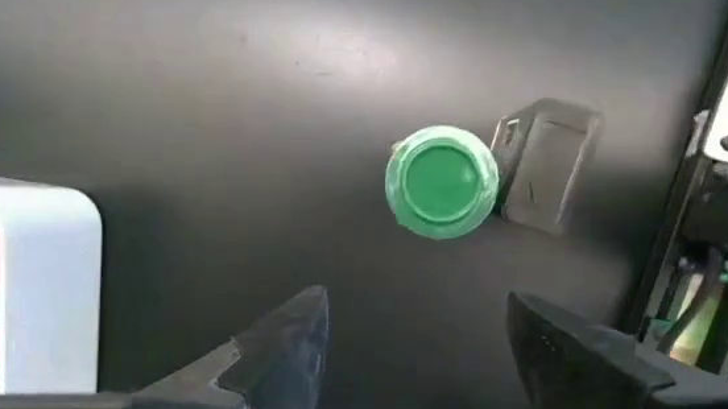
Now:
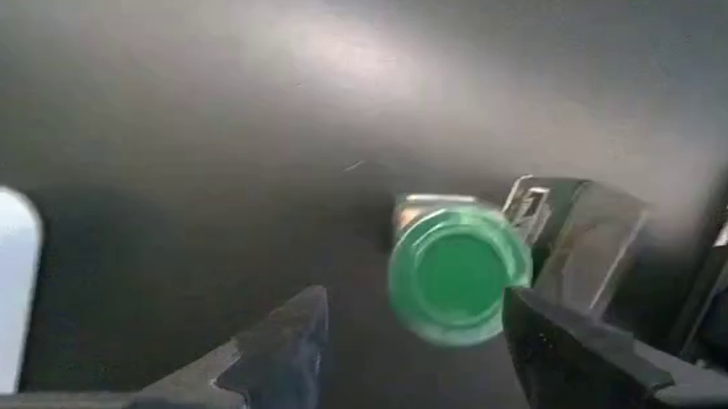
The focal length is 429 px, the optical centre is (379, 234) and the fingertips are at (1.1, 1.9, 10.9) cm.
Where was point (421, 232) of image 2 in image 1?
[404, 152]
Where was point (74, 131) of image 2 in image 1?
[118, 135]
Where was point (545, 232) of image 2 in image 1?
[515, 153]
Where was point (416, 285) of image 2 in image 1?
[408, 195]
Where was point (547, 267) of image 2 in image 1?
[515, 183]
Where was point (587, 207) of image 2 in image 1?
[543, 121]
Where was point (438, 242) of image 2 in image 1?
[419, 156]
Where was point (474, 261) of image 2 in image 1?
[453, 168]
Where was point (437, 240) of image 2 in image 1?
[418, 155]
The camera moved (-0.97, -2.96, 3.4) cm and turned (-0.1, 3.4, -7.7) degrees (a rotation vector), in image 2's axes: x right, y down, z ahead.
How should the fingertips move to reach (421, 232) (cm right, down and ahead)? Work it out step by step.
Match in image 1: (404, 152)
Lens distortion: small
Corrected for the turn = (404, 152) rotated by (0.1, -3.4, 7.7) degrees = (389, 154)
Disparity in y = 154 - 232 = -78 px
Pixels from centre = 154 - 234 = -80 px
Depth = (focal length * move down - pixels from centre * move ahead) / disparity = (429 * (-2.96) - (-80) * 3.4) / (-78) = (-1269.84 - (-272)) / (-78) = -997.84 / (-78) = 12.8 cm
Right of the camera = (x - centre x) * depth / focal length = (421 - 379) * 12.8 / 429 = 1.3 cm
Down from the camera = (y - centre y) * depth / focal length = (232 - 234) * 12.8 / 429 = -0.1 cm
Offset = (right, down, depth) - fingertips = (1.3, -0.1, 12.8) - (1.1, 1.9, 10.9) = (0.2, -2.0, 1.9) cm
If I closed now, would that point be between the fingertips? no
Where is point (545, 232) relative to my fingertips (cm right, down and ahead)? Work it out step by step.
Match in image 1: (515, 153)
Lens distortion: small
Corrected for the turn = (515, 153) rotated by (0.1, -3.4, 7.7) degrees = (497, 171)
Disparity in y = 171 - 232 = -61 px
Pixels from centre = 171 - 234 = -63 px
Depth = (focal length * move down - pixels from centre * move ahead) / disparity = (429 * (-2.96) - (-63) * 3.4) / (-61) = (-1269.84 - (-214.2)) / (-61) = -1055.64 / (-61) = 17.3 cm
Right of the camera = (x - centre x) * depth / focal length = (545 - 379) * 17.3 / 429 = 6.7 cm
Down from the camera = (y - centre y) * depth / focal length = (232 - 234) * 17.3 / 429 = -0.1 cm
Offset = (right, down, depth) - fingertips = (6.7, -0.1, 17.3) - (1.1, 1.9, 10.9) = (5.6, -2.0, 6.4) cm
If I closed now, would that point be between the fingertips? no
